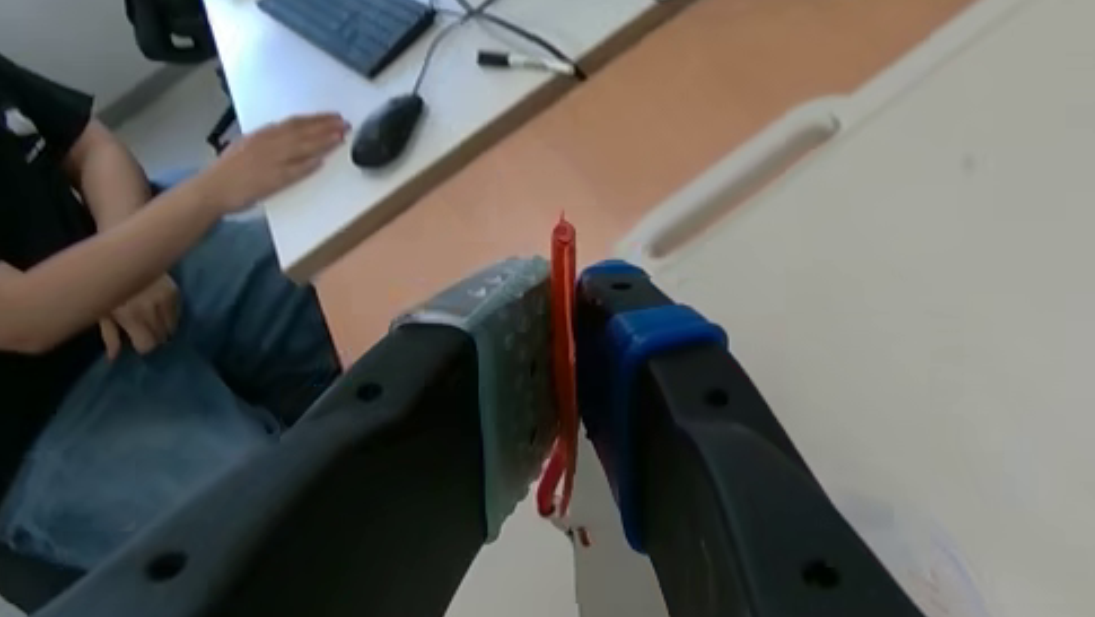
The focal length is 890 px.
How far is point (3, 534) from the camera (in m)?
0.989
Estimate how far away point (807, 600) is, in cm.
6.4
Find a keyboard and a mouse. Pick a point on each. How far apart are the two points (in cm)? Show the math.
Keyboard: pixel (357, 19), depth: about 111.4 cm
Mouse: pixel (387, 129), depth: about 91.2 cm
Difference in the image plane: about 20.0 cm
Depth difference = 111.4 - 91.2 = 20.2 cm
Total distance = sqrt(difference in the image plane^2 + depth difference^2) = sqrt(20.0^2 + 20.2^2) = 28.4 cm
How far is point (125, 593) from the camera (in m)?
0.061
